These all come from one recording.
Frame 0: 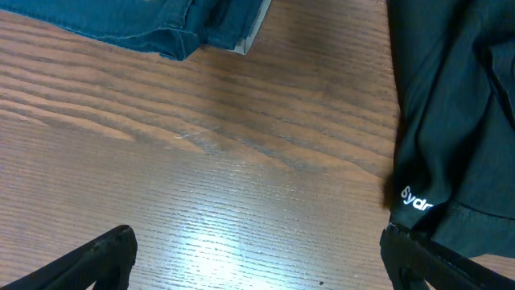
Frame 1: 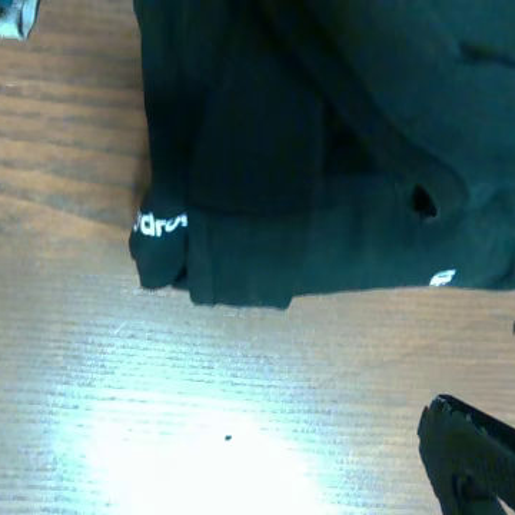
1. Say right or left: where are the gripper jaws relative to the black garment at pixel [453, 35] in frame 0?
left
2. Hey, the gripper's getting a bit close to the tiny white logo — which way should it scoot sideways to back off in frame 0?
left
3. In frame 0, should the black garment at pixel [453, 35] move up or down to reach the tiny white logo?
down
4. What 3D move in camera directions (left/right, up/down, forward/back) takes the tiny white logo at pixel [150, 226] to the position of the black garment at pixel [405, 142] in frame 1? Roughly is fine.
right 0.11 metres; up 0.04 metres; back 0.00 metres
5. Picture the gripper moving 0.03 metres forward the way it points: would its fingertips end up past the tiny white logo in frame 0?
nope
